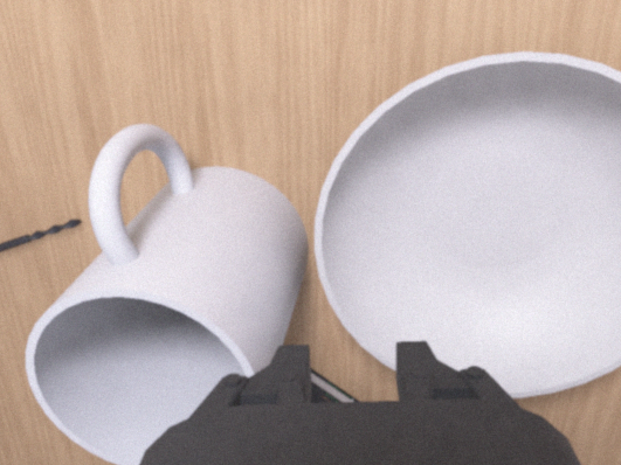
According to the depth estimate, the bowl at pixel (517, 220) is 27.1 cm from the camera.
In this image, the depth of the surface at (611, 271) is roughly 26.3 cm.
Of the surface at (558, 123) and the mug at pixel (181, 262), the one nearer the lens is the mug at pixel (181, 262).
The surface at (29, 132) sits 29.3 cm from the camera.
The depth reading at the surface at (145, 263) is 20.7 cm.
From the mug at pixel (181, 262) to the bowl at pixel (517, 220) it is 15.2 cm.
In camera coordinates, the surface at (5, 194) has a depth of 31.1 cm.
